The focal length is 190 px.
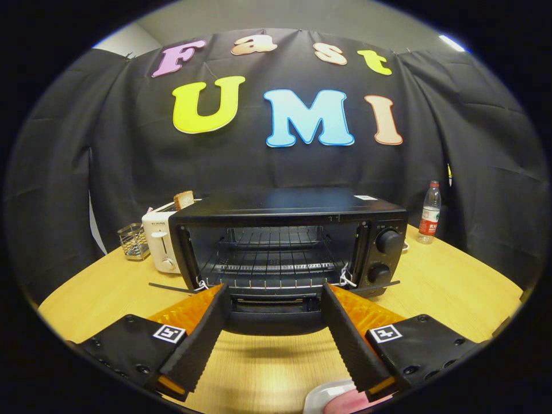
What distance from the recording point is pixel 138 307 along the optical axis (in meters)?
0.224

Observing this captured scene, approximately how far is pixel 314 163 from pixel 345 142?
17.0 centimetres

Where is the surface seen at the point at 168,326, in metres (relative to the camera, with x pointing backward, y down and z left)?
(-0.063, 0.066, 0.054)

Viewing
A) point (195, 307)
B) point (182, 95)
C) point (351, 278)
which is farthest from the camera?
point (182, 95)

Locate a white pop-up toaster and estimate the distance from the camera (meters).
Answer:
[160, 241], 0.326 meters

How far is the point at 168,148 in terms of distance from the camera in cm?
62.9

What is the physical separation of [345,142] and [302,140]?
0.173 m

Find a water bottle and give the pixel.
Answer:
(430,212)

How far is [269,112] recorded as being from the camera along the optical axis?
640 mm

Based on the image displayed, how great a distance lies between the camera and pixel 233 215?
0.217m

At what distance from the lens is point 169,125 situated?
2.014 feet

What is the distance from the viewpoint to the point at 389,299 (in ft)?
0.812

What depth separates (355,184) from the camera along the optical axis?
0.704 m

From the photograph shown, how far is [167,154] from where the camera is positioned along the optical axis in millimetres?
632

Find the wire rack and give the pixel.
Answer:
(275, 261)

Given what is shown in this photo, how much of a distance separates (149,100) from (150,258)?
80.0 centimetres

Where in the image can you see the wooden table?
(441, 288)

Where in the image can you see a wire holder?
(133, 241)

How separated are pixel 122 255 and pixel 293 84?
95.0cm

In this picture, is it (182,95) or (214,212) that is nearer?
(214,212)

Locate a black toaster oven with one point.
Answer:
(286, 241)

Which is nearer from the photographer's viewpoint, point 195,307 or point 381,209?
point 195,307

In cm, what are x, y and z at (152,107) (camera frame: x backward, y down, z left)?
(-59.2, -52.5, 56.0)
